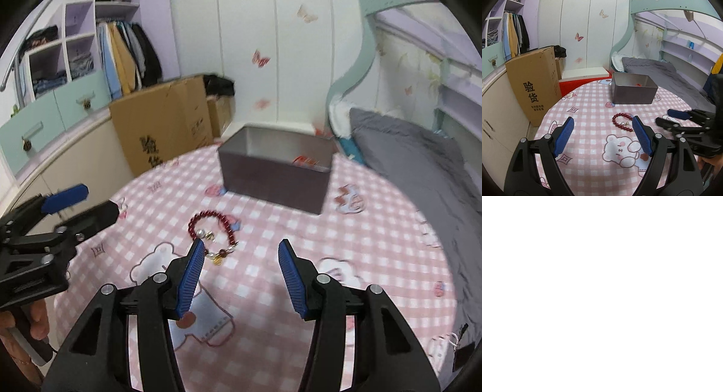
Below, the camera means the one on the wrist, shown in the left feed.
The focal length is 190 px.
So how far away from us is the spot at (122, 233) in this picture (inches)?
About 8.8 in from the camera.

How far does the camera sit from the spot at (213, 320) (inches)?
That's 5.5 in.

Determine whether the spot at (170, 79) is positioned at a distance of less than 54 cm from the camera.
no

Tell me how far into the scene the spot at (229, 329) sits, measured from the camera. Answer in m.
It's about 0.133 m away.

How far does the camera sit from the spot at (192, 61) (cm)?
I'd estimate 110.6 cm.

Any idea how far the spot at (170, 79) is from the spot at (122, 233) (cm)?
Roughly 138.0 cm.

